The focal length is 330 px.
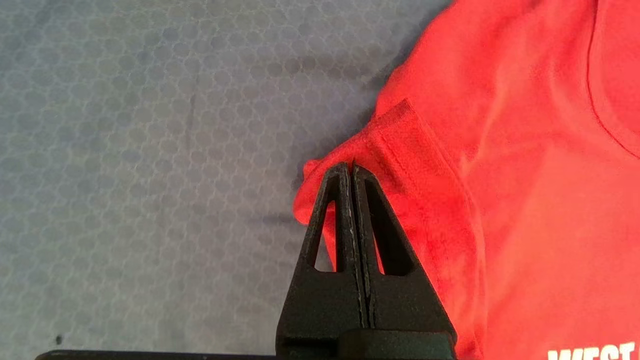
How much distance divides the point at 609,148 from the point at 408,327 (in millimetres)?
168

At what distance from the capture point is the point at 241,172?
0.467 feet

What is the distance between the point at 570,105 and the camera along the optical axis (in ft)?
0.523

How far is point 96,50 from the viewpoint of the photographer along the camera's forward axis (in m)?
0.131

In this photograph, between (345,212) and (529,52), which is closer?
(345,212)

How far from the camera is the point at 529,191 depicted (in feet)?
0.525

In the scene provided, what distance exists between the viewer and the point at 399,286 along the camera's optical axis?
0.080 m

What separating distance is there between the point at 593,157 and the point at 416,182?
0.343ft

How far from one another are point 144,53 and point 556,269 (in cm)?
22.1

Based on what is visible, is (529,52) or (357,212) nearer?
(357,212)

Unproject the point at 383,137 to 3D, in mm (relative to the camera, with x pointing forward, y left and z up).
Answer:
(132, -25, 20)

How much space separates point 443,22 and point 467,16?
0.012 metres

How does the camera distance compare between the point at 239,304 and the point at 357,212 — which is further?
the point at 239,304

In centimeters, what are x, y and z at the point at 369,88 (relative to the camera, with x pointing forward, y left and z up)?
(15.2, -2.3, 4.6)

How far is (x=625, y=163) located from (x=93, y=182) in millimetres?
257

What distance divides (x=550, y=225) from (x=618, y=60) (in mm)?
91

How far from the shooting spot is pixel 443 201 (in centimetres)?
14.0

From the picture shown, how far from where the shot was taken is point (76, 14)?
12.9 cm

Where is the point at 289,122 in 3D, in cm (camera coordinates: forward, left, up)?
(14.6, 1.4, 2.8)

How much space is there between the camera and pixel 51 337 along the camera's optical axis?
12.5cm

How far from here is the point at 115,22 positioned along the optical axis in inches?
5.19
